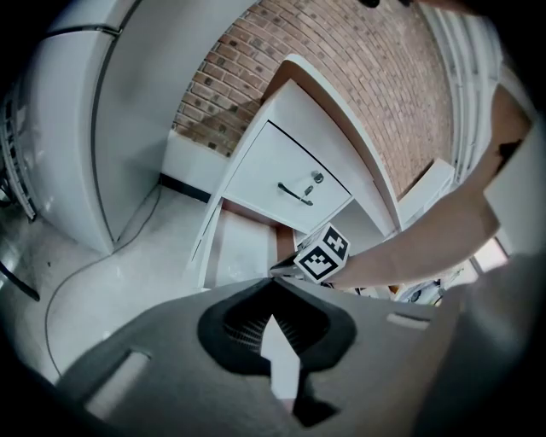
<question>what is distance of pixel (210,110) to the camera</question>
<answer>About 516 mm.</answer>
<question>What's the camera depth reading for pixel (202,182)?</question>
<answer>About 745 mm.</answer>
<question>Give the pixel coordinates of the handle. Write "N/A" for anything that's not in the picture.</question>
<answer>(293,194)</answer>
